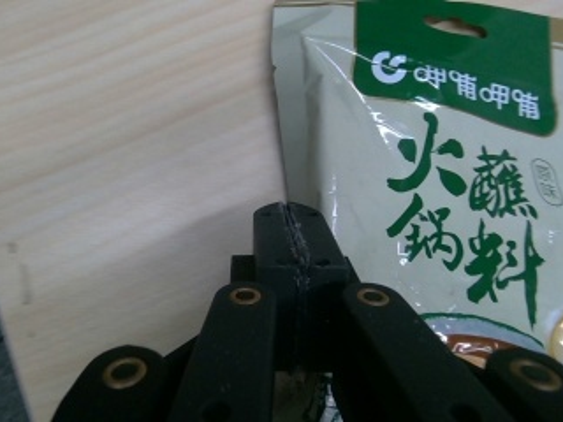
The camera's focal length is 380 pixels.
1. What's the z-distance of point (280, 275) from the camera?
Roughly 0.077 meters from the viewpoint.
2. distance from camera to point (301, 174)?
About 0.114 meters from the camera.
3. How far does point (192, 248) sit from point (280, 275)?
Roughly 0.048 meters.
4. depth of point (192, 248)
Its depth is about 0.117 meters.
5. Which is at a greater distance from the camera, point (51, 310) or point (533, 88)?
That would be point (533, 88).
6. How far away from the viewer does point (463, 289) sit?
That's 0.108 meters.
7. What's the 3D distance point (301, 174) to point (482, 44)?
0.095 meters
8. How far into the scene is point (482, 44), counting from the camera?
Around 0.150 meters.
